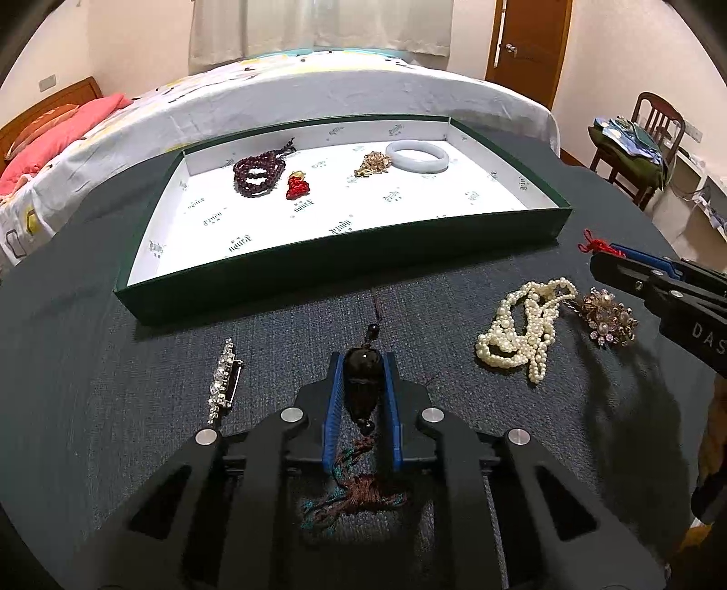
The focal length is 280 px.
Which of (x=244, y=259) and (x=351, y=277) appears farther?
(x=351, y=277)

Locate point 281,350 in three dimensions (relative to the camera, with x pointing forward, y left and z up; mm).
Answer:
(133, 41, -29)

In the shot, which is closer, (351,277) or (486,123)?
(351,277)

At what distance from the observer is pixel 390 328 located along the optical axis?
0.474 feet

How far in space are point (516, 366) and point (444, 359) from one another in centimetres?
4.2

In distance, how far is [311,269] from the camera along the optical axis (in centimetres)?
14.4

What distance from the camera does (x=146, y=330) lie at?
134mm

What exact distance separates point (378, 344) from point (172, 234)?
0.187 meters

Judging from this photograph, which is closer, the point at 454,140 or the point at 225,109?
the point at 454,140

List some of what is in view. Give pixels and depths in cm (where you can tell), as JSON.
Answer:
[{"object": "green tray", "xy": [346, 268], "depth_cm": 15.3}, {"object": "small red charm", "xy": [298, 186], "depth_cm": 21.3}, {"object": "flower brooch", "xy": [609, 318]}, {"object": "brown-green tassel", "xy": [355, 497], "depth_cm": 8.4}, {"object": "pearl necklace", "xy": [527, 331]}, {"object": "dark red bead bracelet", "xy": [258, 173]}]

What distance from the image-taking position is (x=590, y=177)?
1.109 feet

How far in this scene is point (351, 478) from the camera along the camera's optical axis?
0.091m

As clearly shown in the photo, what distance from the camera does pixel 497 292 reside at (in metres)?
0.162

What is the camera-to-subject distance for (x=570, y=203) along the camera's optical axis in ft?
0.847

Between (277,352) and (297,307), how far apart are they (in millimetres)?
28

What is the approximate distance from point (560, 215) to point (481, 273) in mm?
92

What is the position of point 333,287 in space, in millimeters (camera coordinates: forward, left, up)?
(159, 17, 3)

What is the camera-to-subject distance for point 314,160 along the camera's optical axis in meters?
0.262
